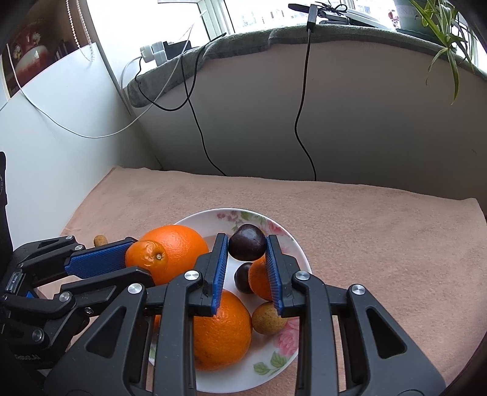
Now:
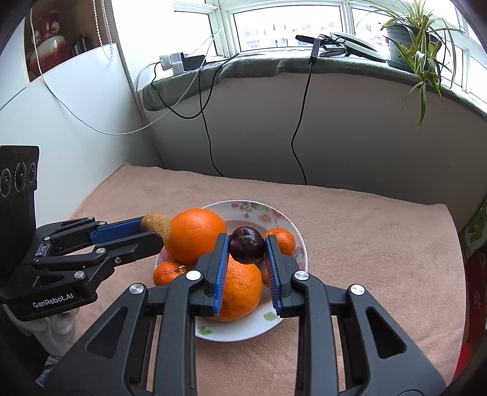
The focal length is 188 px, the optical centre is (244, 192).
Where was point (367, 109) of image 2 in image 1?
[383, 83]
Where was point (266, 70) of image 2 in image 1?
[257, 44]
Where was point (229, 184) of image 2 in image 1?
[219, 184]
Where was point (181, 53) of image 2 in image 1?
[164, 42]
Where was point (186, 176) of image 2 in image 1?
[173, 177]
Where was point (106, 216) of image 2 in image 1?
[95, 226]
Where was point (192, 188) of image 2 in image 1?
[179, 191]
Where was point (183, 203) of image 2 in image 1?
[168, 210]
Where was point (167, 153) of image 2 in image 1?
[161, 150]
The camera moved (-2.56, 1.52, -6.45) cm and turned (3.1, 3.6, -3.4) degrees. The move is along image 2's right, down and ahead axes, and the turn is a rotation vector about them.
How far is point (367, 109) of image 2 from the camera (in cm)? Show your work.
Same point in image 1: (383, 83)
Lens distortion: too large to triangulate
Depth ≈ 28.3 cm
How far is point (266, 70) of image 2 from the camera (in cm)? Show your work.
Same point in image 1: (257, 44)
Lens distortion: too large to triangulate
Depth ≈ 31.4 cm
